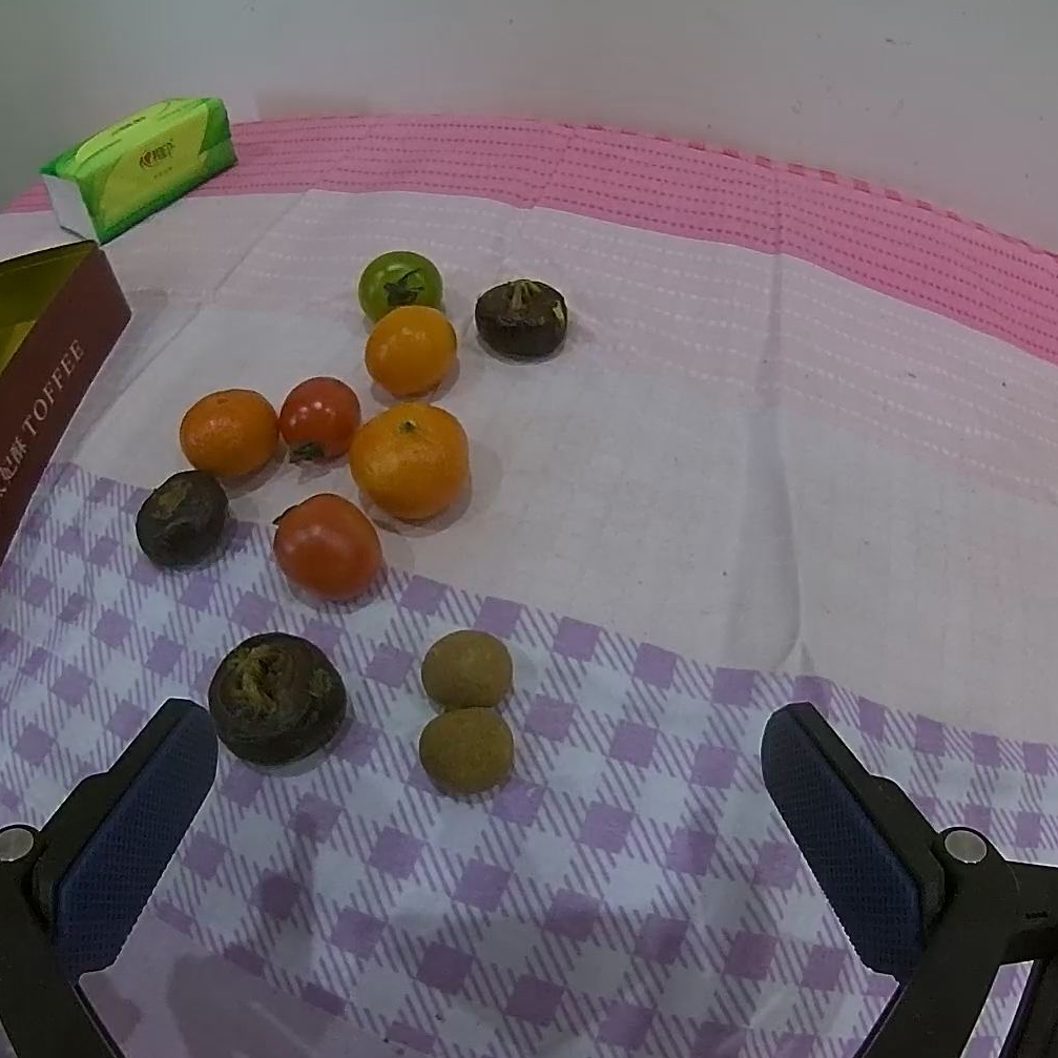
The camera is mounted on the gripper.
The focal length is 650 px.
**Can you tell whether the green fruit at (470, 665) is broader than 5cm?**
nope

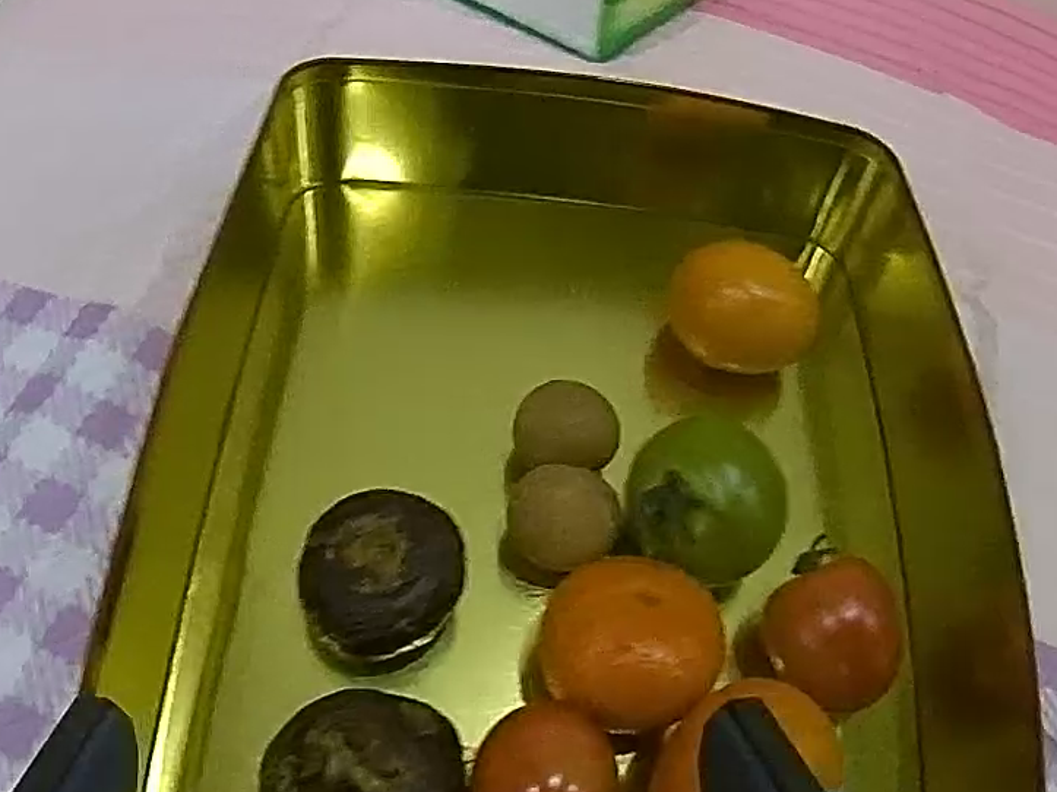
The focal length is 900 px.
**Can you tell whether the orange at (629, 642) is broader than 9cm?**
nope

